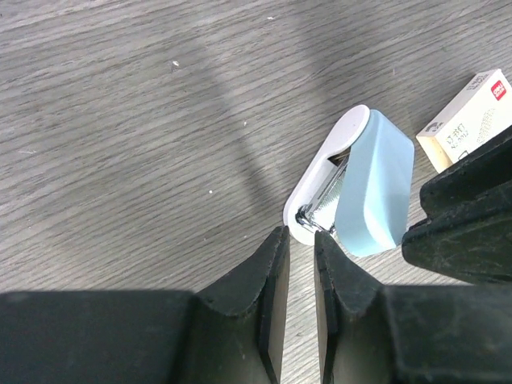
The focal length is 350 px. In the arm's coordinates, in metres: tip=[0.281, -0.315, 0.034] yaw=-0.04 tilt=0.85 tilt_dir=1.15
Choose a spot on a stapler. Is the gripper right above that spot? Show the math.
Stapler: at (368, 185)
Spot straight below the gripper: (291, 232)
Error right in the image: about 0.012 m
Error up in the image: about 0.024 m
Image right, in the arm's axes = (cos(yaw), sin(yaw)) = (cos(-0.04), sin(-0.04)) = (0.999, -0.040)
Image up, in the arm's axes = (-sin(yaw), cos(yaw)) = (0.040, 0.999)
Move = error right * image right + error up * image up = 0.012 * (0.999, -0.040) + 0.024 * (0.040, 0.999) = (0.013, 0.023) m
New position = tip + move = (0.281, -0.315) + (0.013, 0.023) = (0.294, -0.292) m
Length of the move = sqrt(0.013^2 + 0.023^2) = 0.026 m
Lined up (within 0.02 m)? 0.026 >= 0.02, so no
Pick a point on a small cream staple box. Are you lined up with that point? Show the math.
Small cream staple box: at (468, 121)
Spot straight below the gripper: (291, 232)
Error right in the image: about 0.090 m
Error up in the image: about 0.053 m
Image right, in the arm's axes = (cos(yaw), sin(yaw)) = (cos(-0.04), sin(-0.04)) = (0.999, -0.040)
Image up, in the arm's axes = (-sin(yaw), cos(yaw)) = (0.040, 0.999)
Move = error right * image right + error up * image up = 0.090 * (0.999, -0.040) + 0.053 * (0.040, 0.999) = (0.092, 0.049) m
New position = tip + move = (0.281, -0.315) + (0.092, 0.049) = (0.373, -0.266) m
Length of the move = sqrt(0.092^2 + 0.049^2) = 0.104 m
Lined up (within 0.02 m)? 0.104 >= 0.02, so no
